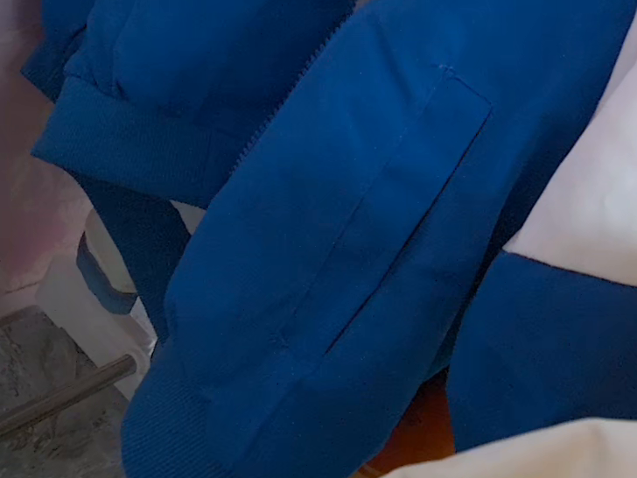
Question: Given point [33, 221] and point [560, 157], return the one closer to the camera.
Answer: point [560, 157]

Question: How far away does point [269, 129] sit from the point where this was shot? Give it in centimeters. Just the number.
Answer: 21.7

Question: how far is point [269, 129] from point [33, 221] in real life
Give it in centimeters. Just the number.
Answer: 40.8

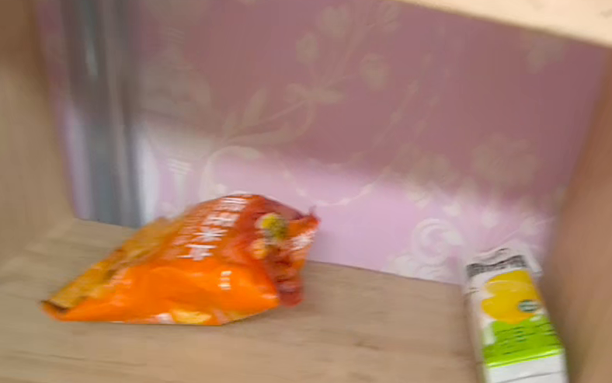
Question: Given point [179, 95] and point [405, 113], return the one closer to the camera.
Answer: point [405, 113]

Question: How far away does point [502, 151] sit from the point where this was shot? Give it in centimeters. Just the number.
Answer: 40.6

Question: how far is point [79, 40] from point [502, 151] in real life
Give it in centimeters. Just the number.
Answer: 32.7

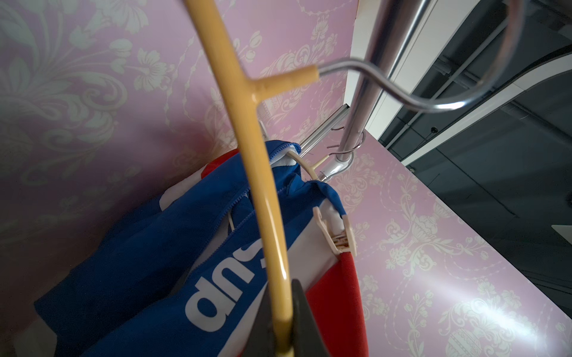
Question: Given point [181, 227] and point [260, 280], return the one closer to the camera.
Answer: point [260, 280]

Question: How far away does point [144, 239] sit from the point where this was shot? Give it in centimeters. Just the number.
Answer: 25.5

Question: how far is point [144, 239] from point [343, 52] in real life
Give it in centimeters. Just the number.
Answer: 54.4

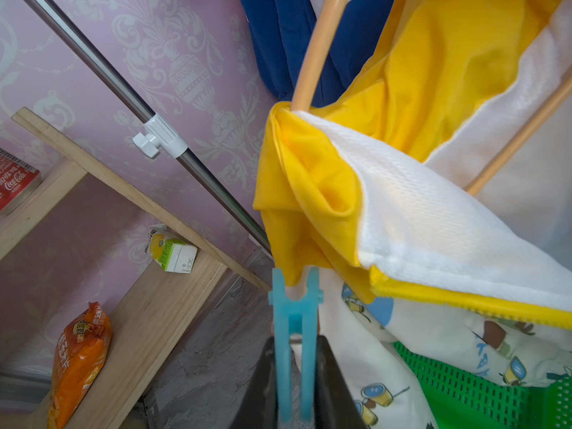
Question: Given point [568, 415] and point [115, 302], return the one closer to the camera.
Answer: point [568, 415]

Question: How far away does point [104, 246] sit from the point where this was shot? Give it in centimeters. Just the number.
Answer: 49.8

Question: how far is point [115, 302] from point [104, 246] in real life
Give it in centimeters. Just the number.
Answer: 12.5

